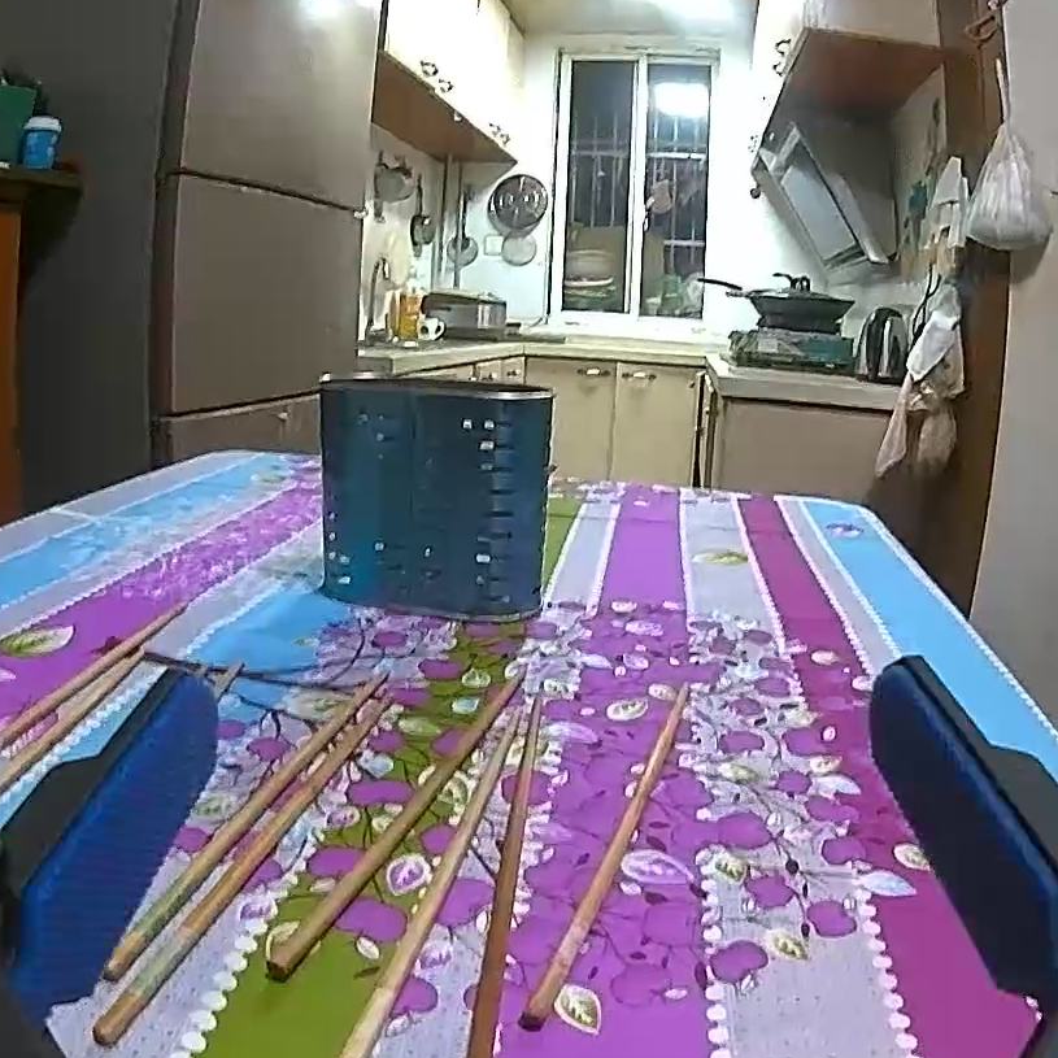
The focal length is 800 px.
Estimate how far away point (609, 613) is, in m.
0.506
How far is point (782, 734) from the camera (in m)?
0.357
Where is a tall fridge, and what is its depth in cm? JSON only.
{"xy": [197, 11], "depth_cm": 93.7}
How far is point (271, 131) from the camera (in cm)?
116.9
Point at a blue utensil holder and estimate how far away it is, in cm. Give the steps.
Pixel: (435, 473)
Edges: (425, 611), (437, 381)
Size in pixels = √((437 - 425)² + (611 - 381)²) = 230 px
True size ≈ 14.3 cm
Distance = focal length × true size / size in pixels = 800 × 14.3 / 230 = 49.7 cm
